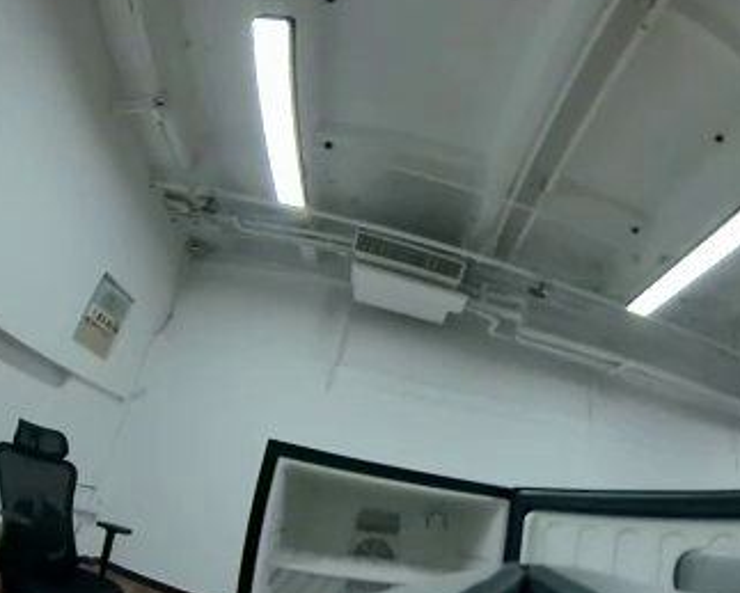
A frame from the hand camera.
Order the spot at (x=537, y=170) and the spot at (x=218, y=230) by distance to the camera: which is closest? spot at (x=537, y=170)
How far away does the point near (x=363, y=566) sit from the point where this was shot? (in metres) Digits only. 0.56
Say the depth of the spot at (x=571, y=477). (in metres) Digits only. 2.52
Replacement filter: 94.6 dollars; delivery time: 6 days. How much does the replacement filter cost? 94.6 dollars.
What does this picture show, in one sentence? It is a tilted view of a room with pale walls, strip lights and pipes on the ceiling, a dark office chair at the lower left, and an open appliance with a white interior at the bottom.
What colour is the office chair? Black.
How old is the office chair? The photo can't tell.
